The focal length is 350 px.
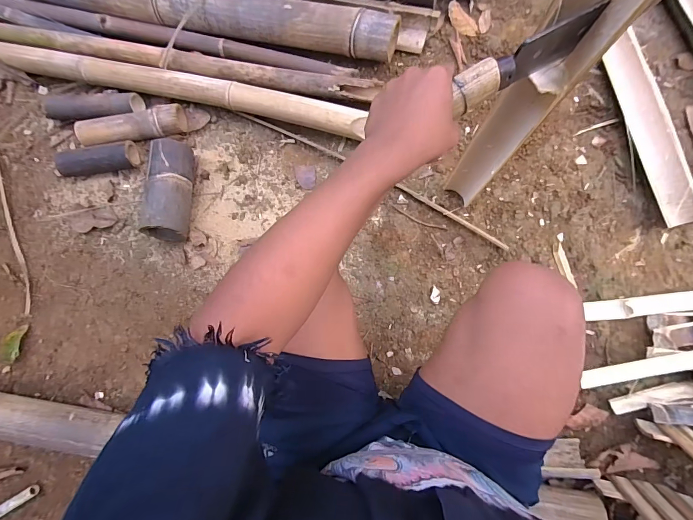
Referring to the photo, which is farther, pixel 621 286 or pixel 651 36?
pixel 651 36

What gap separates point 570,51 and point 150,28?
3.133ft

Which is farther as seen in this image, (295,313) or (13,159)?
(13,159)

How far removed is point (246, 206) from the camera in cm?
84.5

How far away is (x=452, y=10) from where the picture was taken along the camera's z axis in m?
0.88

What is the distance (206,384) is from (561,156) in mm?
859

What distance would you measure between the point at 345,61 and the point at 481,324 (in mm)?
752

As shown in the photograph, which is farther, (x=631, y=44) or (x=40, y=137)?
(x=40, y=137)

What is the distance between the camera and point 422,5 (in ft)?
2.71

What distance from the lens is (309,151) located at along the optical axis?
868mm

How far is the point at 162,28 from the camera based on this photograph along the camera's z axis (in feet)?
2.90

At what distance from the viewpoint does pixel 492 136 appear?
577 millimetres

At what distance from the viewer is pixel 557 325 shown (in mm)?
379

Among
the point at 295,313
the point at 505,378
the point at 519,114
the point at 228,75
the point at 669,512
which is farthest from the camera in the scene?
the point at 228,75

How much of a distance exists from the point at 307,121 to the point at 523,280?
24.06 inches

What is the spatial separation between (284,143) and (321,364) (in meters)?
0.61

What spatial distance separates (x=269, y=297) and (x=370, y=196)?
121mm

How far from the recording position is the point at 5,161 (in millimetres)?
900

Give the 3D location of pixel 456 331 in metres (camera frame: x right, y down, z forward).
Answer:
(0.137, 0.089, 0.443)

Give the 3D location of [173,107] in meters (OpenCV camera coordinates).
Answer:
(-0.416, -0.367, 0.846)

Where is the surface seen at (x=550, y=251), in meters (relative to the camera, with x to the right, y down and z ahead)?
(0.439, -0.017, 0.775)

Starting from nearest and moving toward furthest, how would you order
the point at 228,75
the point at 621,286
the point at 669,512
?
the point at 669,512
the point at 621,286
the point at 228,75

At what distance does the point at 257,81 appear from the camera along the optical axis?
83.5cm
